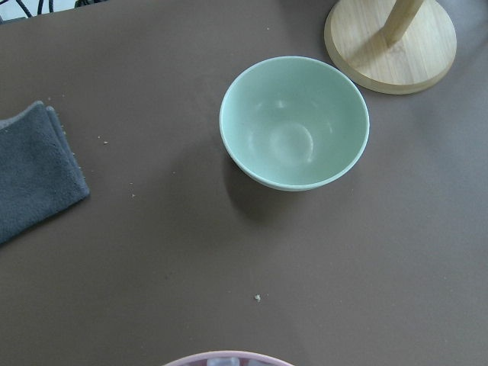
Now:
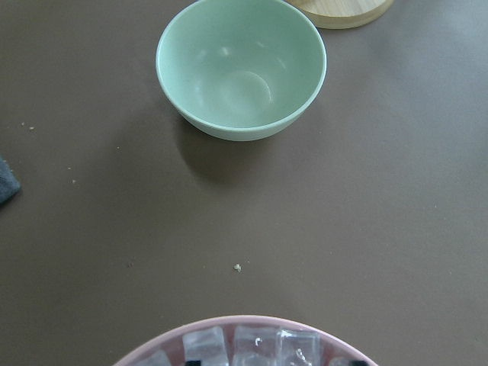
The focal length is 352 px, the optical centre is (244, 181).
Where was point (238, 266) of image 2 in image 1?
[258, 297]
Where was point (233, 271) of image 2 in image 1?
[253, 300]
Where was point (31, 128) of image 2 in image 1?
[105, 142]
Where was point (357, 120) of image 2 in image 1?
[389, 184]
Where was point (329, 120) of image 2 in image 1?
[363, 179]
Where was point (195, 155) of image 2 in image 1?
[238, 190]
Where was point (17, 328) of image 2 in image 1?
[71, 311]
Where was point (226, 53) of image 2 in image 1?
[281, 106]
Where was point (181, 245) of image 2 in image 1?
[213, 269]
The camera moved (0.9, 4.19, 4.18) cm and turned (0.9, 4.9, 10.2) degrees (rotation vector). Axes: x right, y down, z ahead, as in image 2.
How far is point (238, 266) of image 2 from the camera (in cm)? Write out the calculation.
In image 1: (258, 297)
Lens distortion: small
Corrected for the turn = (258, 297) rotated by (-0.9, -4.9, -10.2) degrees = (249, 301)
Disparity in y = 301 - 266 = 35 px
Pixels from centre = 301 - 181 = 120 px
Depth = (focal length * move down - pixels from centre * move ahead) / disparity = (352 * 4.19 - 120 * 4.18) / 35 = (1474.88 - 501.6) / 35 = 973.28 / 35 = 27.8 cm
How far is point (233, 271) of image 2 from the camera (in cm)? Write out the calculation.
In image 1: (253, 300)
Lens distortion: small
Corrected for the turn = (253, 300) rotated by (-0.9, -4.9, -10.2) degrees = (245, 305)
Disparity in y = 305 - 271 = 34 px
Pixels from centre = 305 - 181 = 124 px
Depth = (focal length * move down - pixels from centre * move ahead) / disparity = (352 * 4.19 - 124 * 4.18) / 34 = (1474.88 - 518.32) / 34 = 956.56 / 34 = 28.1 cm
